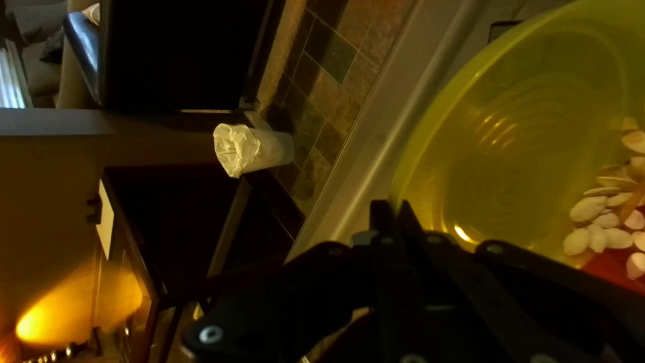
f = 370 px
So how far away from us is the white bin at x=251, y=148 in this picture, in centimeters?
About 165.3 cm

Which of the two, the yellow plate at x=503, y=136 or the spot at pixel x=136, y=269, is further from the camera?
The spot at pixel x=136, y=269

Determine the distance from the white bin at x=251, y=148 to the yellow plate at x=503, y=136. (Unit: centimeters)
About 152.9 cm

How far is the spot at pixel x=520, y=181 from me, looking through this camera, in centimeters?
About 20.6 cm

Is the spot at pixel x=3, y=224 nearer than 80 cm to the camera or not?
No

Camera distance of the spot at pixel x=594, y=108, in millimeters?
About 192 mm

